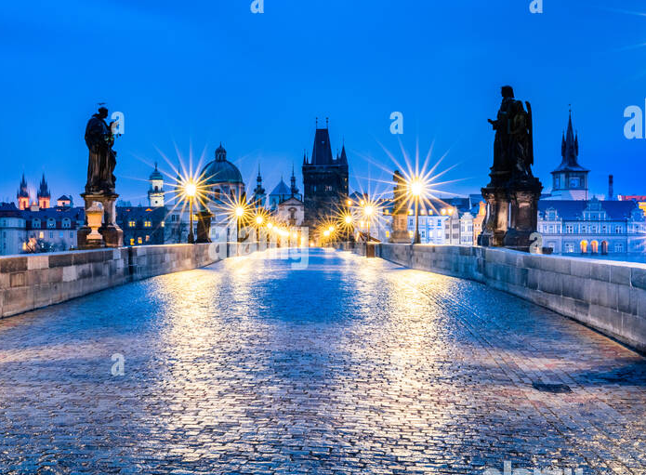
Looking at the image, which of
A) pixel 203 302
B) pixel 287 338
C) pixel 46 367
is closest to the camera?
pixel 46 367

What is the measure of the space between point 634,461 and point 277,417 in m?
2.54

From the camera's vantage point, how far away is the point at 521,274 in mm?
18807

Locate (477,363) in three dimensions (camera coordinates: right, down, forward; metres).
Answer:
(1.69, 1.39, 9.19)

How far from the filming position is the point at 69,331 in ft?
39.2

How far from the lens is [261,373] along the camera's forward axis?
332 inches

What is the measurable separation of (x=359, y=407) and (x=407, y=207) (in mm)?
46527

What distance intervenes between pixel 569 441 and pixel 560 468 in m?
0.73

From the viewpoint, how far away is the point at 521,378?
8.30m

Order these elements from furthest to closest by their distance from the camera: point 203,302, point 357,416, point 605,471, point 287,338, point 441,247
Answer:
1. point 441,247
2. point 203,302
3. point 287,338
4. point 357,416
5. point 605,471

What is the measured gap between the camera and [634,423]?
6.46m

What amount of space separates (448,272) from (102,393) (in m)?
23.4

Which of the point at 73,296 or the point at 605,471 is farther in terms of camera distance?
the point at 73,296

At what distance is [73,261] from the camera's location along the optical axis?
61.1 feet

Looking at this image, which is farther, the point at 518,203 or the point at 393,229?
the point at 393,229

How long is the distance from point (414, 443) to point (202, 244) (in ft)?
114

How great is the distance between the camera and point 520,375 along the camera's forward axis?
8503mm

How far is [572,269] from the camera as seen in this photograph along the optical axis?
14.2 m

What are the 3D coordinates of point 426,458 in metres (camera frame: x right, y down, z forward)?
(0.66, 1.42, 5.29)

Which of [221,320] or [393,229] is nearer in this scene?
[221,320]

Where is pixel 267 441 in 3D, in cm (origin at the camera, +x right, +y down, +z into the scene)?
(-38, 140, 563)

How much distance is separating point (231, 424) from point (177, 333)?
19.1ft

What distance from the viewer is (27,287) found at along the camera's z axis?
15.4m
